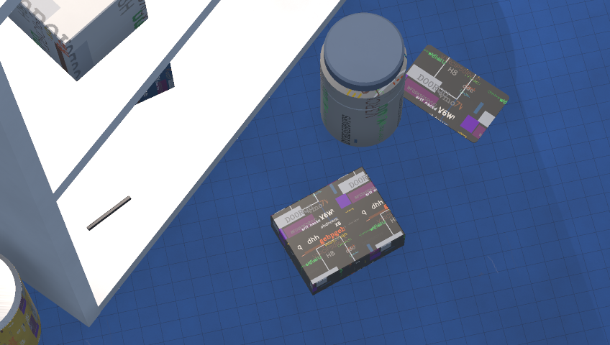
What would you say the width of the jar @ (362,79) is? (Unit: feet)
=> roughly 0.2 ft
How much jaw opening does the box @ (337,230) require? (Unit: feet)
=> roughly 0.3 ft
Guess how far the card is from the lens. (Unit: feet)
=> roughly 5.1 ft
The jar @ (362,79) is how far from the camera? (Unit: feet)
=> roughly 4.6 ft
